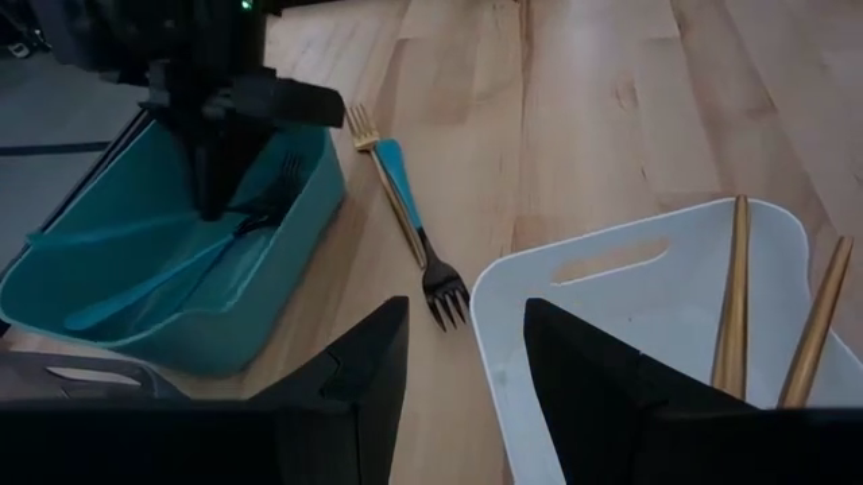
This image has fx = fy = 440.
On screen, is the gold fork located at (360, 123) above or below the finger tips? Above
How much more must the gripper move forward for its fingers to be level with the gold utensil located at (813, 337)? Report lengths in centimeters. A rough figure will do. About 5cm
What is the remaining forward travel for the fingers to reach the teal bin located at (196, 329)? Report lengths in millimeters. About 96mm
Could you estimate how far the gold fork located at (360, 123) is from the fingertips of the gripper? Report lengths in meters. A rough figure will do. About 0.33m
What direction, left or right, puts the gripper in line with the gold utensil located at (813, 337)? Right
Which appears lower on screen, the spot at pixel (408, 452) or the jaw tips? The spot at pixel (408, 452)
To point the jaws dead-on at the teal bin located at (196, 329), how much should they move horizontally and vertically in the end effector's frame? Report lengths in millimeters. 132mm left / 60mm down
